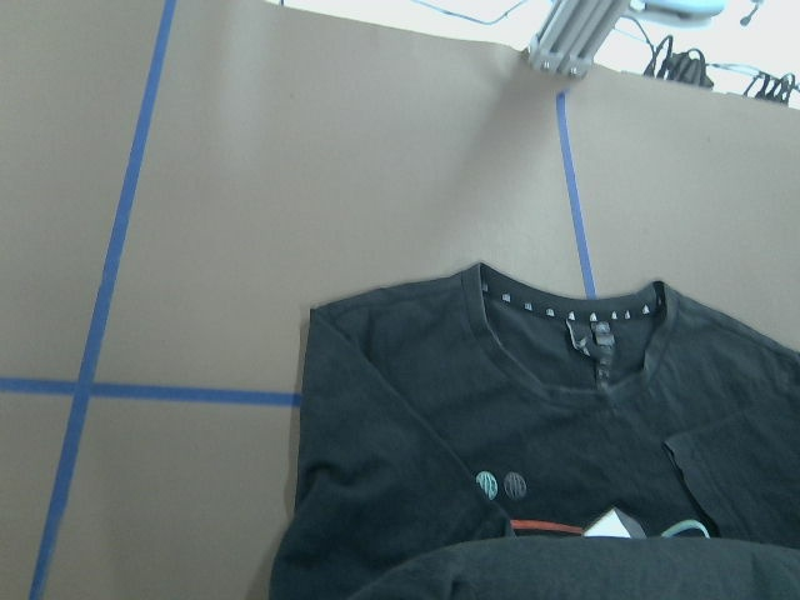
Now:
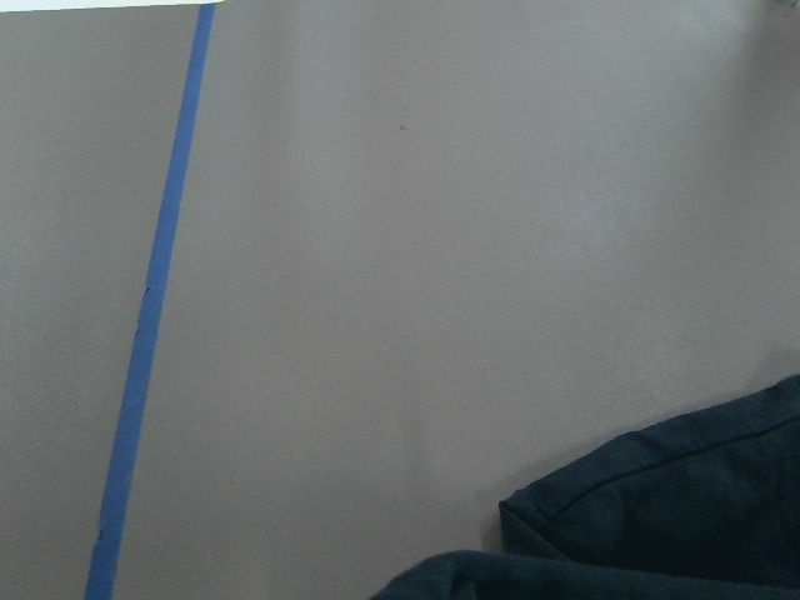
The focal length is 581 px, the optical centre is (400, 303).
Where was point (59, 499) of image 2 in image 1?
[74, 269]
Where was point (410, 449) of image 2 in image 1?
[269, 271]
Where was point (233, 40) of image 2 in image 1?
[188, 20]
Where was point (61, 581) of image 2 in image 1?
[76, 307]
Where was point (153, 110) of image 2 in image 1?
[132, 58]
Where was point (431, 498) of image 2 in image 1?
[277, 294]
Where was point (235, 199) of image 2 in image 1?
[183, 125]
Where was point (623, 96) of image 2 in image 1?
[422, 108]
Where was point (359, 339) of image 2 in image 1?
[249, 214]
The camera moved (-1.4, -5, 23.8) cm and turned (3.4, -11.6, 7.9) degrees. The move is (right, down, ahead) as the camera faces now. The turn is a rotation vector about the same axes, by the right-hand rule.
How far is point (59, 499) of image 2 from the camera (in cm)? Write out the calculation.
Match in image 1: (74, 269)
Lens distortion: small
Corrected for the turn = (74, 269) rotated by (-3.4, 11.6, -7.9) degrees = (215, 339)
Shift in y = 339 - 499 = -160 px
Pixels from centre = 339 - 303 = 36 px
Depth = (focal length * move down - pixels from centre * move ahead) / shift = (581 * (-5) - 36 * 23.8) / (-160) = (-2905 - 856.8) / (-160) = -3761.8 / (-160) = 23.5 cm
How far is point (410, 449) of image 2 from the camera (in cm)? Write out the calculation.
Match in image 1: (269, 271)
Lens distortion: small
Corrected for the turn = (269, 271) rotated by (-3.4, 11.6, -7.9) degrees = (388, 316)
Shift in y = 316 - 449 = -133 px
Pixels from centre = 316 - 303 = 13 px
Depth = (focal length * move down - pixels from centre * move ahead) / shift = (581 * (-5) - 13 * 23.8) / (-133) = (-2905 - 309.4) / (-133) = -3214.4 / (-133) = 24.2 cm
